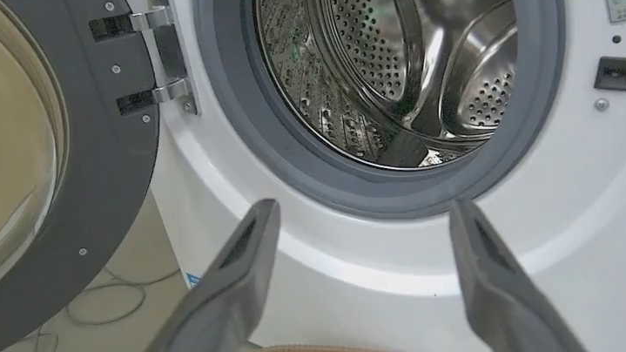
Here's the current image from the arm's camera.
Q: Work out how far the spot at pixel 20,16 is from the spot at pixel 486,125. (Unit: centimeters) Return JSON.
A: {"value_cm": 59.6}
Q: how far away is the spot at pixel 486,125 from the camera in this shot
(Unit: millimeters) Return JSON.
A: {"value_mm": 664}
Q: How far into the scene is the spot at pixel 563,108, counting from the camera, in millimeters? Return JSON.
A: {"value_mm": 291}
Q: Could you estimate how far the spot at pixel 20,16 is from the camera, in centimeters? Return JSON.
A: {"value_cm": 37.0}
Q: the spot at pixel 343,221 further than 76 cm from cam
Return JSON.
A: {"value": false}
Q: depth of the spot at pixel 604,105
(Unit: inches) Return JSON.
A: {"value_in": 10.8}
